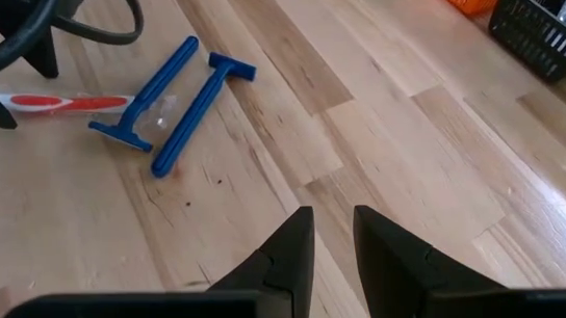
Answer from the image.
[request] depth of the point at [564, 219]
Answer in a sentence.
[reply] In camera coordinates, the point at [564, 219] has a depth of 23 cm.
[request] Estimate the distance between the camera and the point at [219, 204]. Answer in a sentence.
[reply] From the viewpoint of this photo, the point at [219, 204] is 22 cm away.
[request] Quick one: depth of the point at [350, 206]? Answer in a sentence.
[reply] Seen from the camera, the point at [350, 206] lies at a depth of 22 cm.
